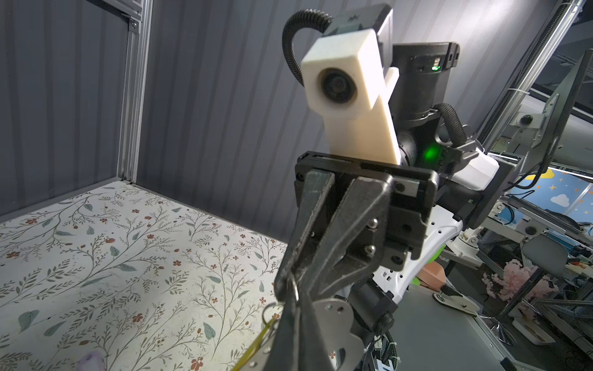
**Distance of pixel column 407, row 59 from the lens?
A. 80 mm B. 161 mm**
B

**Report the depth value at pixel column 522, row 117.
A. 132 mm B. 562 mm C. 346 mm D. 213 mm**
B

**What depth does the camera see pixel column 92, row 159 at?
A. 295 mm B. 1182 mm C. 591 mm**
C

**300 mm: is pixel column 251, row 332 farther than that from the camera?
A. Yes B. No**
A

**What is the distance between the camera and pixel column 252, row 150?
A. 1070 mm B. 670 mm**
B

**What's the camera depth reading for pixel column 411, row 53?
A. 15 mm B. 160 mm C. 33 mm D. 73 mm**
B

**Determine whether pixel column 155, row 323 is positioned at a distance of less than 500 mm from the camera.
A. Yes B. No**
A

